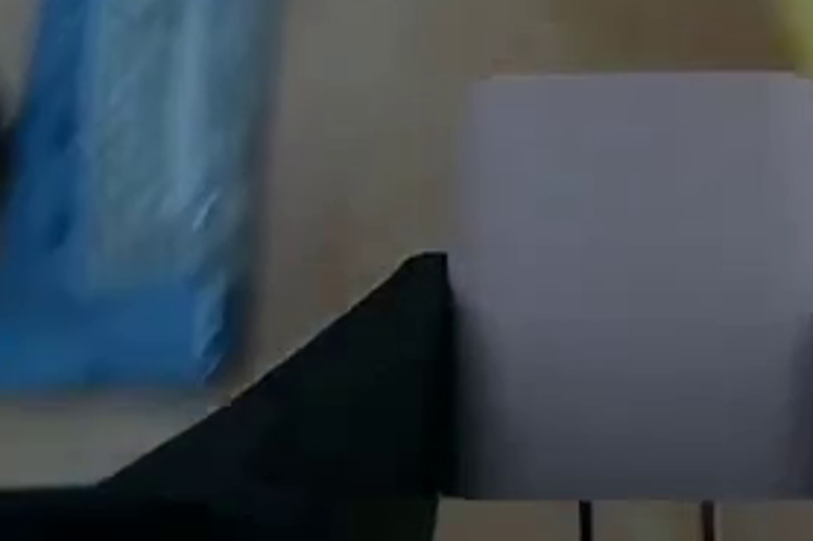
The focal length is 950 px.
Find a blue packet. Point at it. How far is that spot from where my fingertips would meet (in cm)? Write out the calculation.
Where the fingertips would meet: at (634, 304), depth ≈ 10.9 cm
Blue packet: at (115, 299), depth ≈ 13.3 cm
Ahead = object depth - fingertip depth = 13.3 - 10.9 = 2.4 cm
Right of the fingertips ≈ -7.0 cm
Down from the fingertips ≈ 0.4 cm
Total distance = sqrt(ahead^2 + right^2 + down^2) = sqrt(2.4^2 + (-7.0)^2 + 0.4^2) = 7.4 cm
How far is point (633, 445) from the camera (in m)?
0.087
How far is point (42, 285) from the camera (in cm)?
13.3
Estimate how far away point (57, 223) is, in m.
0.136
